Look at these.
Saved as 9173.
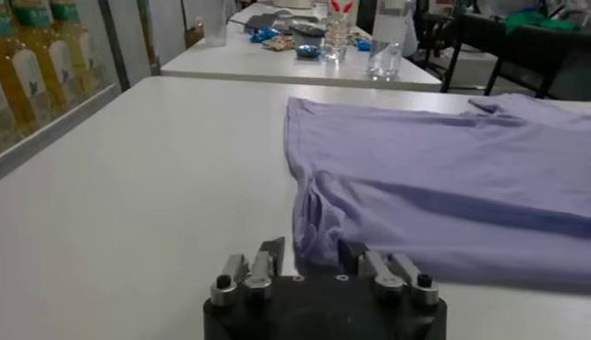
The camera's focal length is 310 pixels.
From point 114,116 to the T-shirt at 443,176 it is 0.414 m.
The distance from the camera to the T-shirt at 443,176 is 0.323 m.
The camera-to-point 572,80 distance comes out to 2.178 m.
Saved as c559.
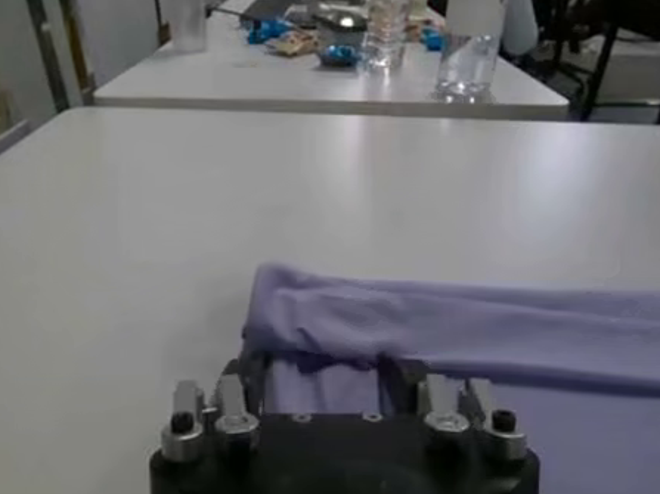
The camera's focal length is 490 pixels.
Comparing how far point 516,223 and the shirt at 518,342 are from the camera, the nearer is the shirt at 518,342.
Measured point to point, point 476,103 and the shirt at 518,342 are 0.411 m apart.
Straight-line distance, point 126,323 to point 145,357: 0.029 m.
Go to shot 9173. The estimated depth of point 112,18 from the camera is 1.620 m.
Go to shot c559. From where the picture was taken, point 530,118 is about 0.597 m away.
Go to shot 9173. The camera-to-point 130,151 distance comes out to 0.336 m.
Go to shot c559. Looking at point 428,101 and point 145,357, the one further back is point 428,101.
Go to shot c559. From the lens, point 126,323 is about 0.251 m away.
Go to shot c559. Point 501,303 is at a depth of 0.270 m.
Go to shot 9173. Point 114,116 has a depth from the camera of 0.403 m.
